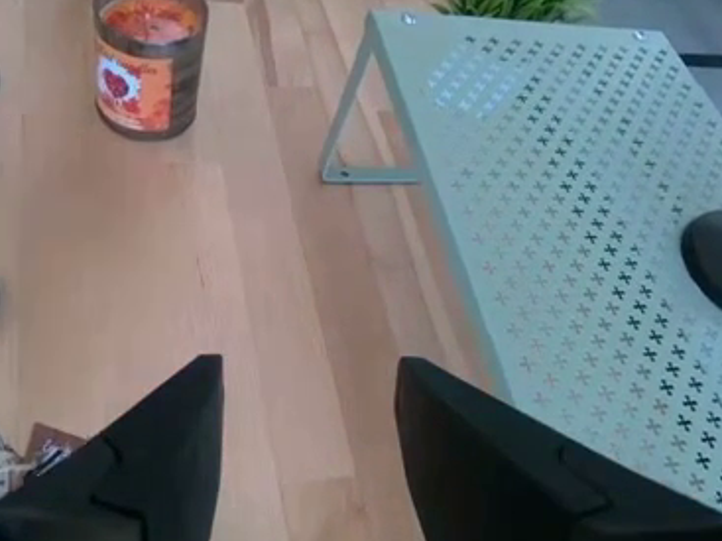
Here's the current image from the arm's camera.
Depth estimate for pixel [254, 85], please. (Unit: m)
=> It's roughly 0.522 metres from the lens.
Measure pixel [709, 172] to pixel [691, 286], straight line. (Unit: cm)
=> Around 9.4 centimetres.
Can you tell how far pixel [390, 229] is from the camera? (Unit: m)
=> Looks like 0.486 metres.
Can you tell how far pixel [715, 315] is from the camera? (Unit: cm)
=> The camera is 34.1 centimetres from pixel [715, 315].
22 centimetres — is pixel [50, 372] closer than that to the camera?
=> no
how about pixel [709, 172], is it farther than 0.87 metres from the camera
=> no
